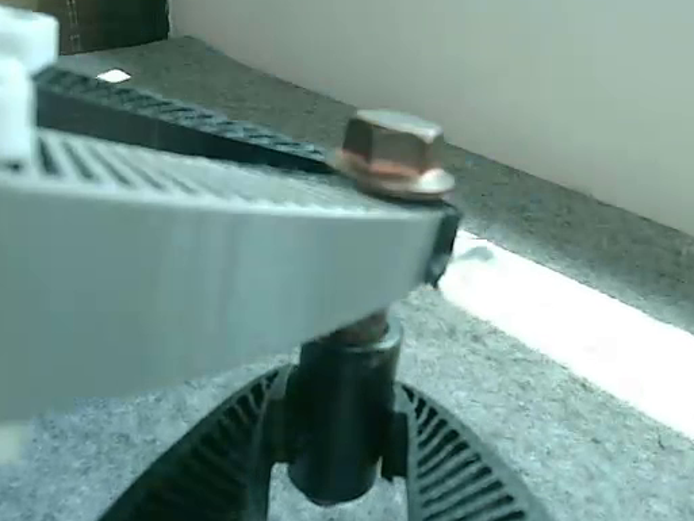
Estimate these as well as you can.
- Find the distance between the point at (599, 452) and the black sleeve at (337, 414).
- about 205mm
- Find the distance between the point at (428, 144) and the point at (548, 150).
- about 427mm
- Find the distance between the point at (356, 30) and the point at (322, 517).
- about 462mm
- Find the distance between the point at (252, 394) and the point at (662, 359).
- about 282mm
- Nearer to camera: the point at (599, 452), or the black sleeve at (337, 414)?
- the black sleeve at (337, 414)
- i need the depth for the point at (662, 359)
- about 322mm
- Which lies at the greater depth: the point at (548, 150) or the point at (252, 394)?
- the point at (548, 150)
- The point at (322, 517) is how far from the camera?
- about 233mm
